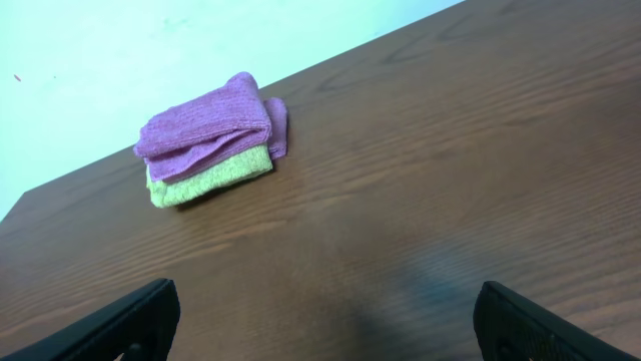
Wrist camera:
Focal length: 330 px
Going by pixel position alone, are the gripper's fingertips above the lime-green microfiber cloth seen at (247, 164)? No.
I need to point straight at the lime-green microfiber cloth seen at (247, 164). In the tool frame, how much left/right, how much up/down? The alignment correction needed for the lime-green microfiber cloth seen at (247, 164) in the tool frame is 0.087 m to the left and 0.077 m down.
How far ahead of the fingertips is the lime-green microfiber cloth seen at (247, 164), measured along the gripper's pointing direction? Close to 0.276 m.
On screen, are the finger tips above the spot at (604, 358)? Yes.
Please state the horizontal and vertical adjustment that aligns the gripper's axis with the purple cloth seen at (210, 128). To line the gripper up with the purple cloth seen at (210, 128) in its own frame, it should move 0.123 m to the left and 0.033 m down.
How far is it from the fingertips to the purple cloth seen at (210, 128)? The fingertips are 0.300 m from the purple cloth seen at (210, 128).
